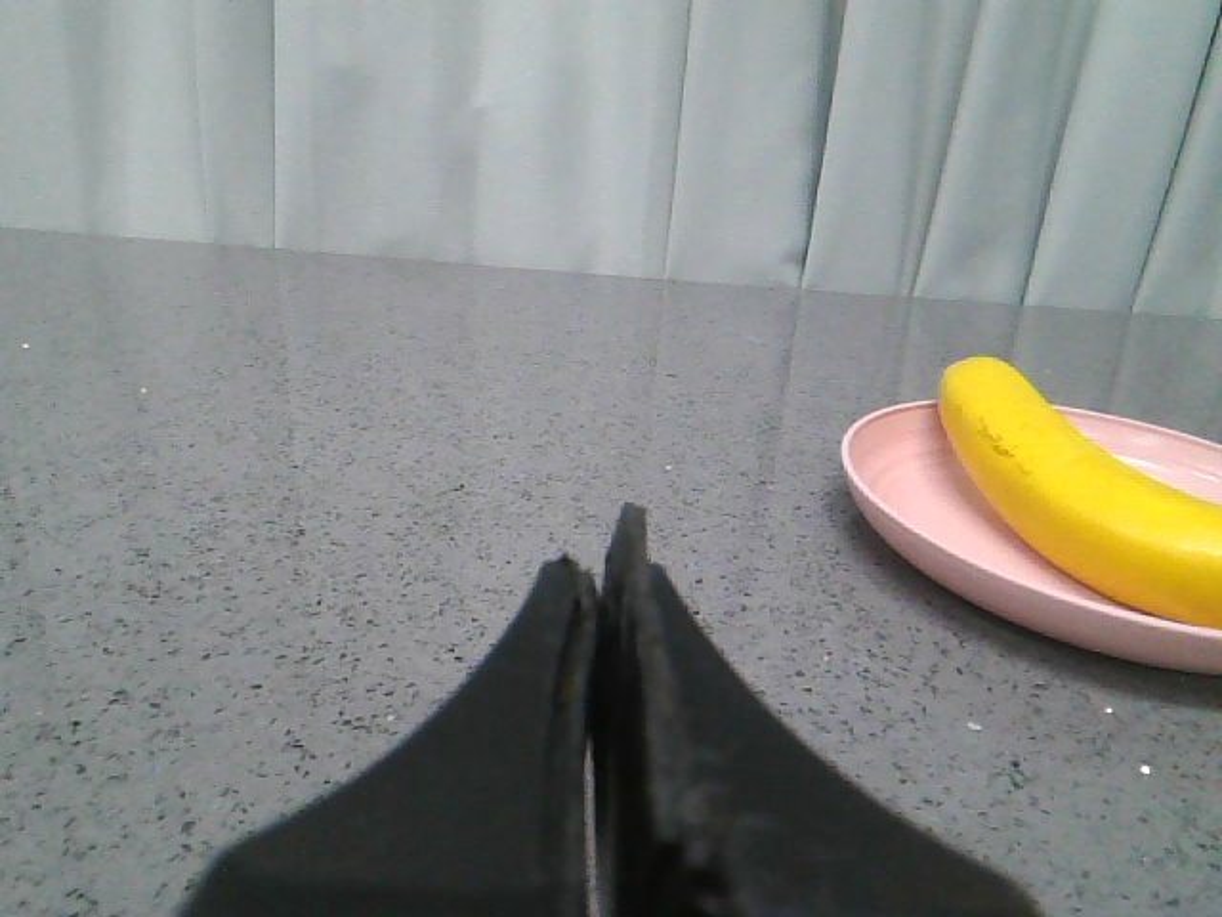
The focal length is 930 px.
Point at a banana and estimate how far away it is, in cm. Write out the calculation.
Pixel: (1138, 539)
Edge pixels: (1044, 556), (1111, 455)
Apparent span = √((1111 − 1044)² + (556 − 455)²) = 121 px
Physical span ≈ 4.2 cm
Depth = focal length × physical span / apparent span = 930 × 4.2 / 121 = 32.3 cm
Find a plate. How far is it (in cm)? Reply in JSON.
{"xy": [909, 486], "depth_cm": 39.5}
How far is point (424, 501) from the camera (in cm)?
36.2
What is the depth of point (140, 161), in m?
0.724
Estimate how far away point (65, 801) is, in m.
0.212
